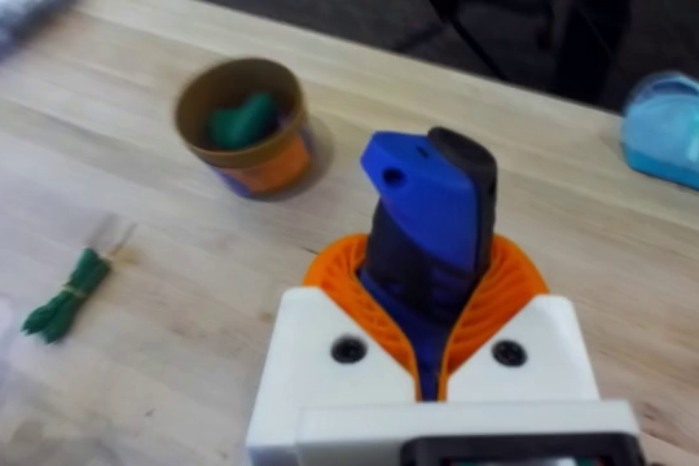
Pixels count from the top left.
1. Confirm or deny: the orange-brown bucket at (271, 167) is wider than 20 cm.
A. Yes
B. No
B.
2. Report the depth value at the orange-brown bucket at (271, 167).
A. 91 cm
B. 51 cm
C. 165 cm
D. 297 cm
B.
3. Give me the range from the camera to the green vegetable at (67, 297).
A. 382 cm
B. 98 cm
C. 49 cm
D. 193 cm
C.
